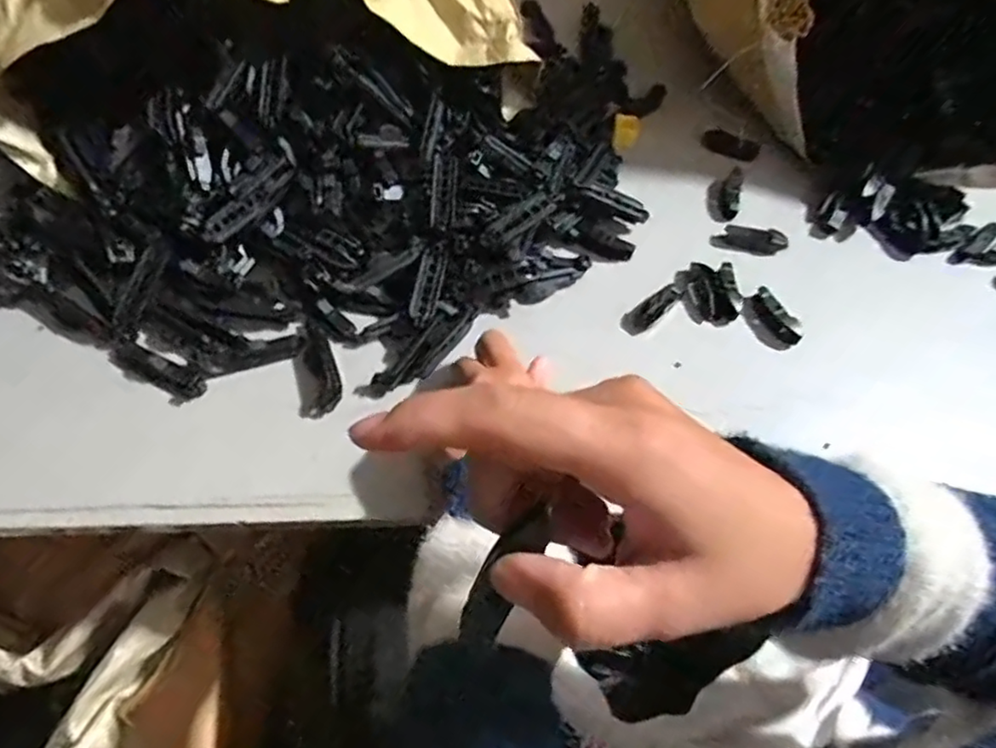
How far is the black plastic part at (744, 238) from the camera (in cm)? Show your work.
Edge pixels: (710, 237), (788, 244)
Physical size ≈ 6.7 cm
Apparent size = √((788 - 710)² + (244 - 237)²) = 78 px
Focal length ≈ 640 px
Depth = focal length × physical size / apparent size = 640 × 6.7 / 78 = 55.0 cm
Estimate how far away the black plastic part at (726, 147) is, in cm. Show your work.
Edge pixels: (701, 135), (757, 156)
Physical size ≈ 5.6 cm
Apparent size = √((757 - 701)² + (156 - 135)²) = 60 px
Depth = focal length × physical size / apparent size = 640 × 5.6 / 60 = 59.7 cm
